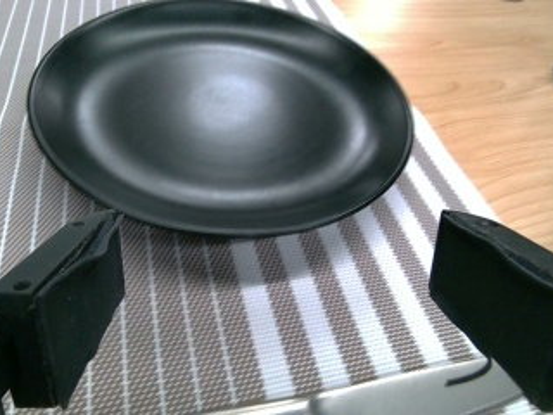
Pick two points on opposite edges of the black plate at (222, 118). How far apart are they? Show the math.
Actual size ≈ 19.9 cm
Edge pixels: (30, 94), (409, 141)
Size in the image = √((409 - 30)² + (141 - 94)²) = 382 px
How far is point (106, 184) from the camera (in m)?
0.174
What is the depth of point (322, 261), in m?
0.179
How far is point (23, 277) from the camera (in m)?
0.062
